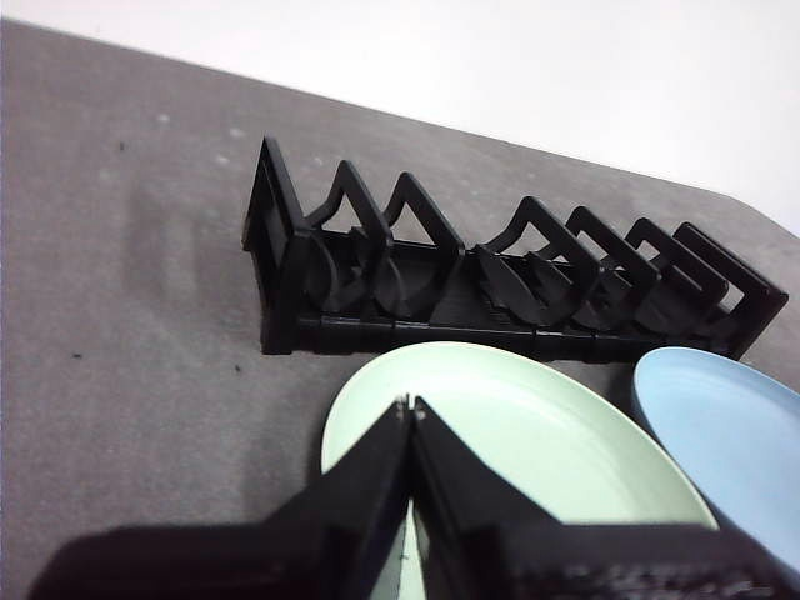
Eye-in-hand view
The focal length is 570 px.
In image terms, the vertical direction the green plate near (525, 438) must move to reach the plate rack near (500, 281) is up.
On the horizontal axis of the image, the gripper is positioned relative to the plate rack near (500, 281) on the left.
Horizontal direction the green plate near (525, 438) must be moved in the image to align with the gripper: left.
